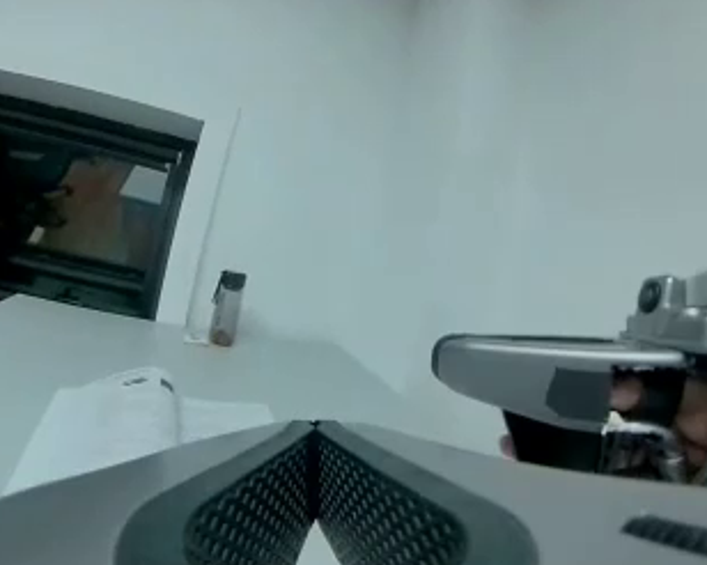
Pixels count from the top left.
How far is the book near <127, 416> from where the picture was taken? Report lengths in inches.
13.7 inches
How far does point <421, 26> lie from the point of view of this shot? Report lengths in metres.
1.092 metres
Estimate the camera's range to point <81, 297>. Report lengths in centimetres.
110.4 centimetres
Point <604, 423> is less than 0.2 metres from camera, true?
Yes
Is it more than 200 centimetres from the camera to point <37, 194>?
No
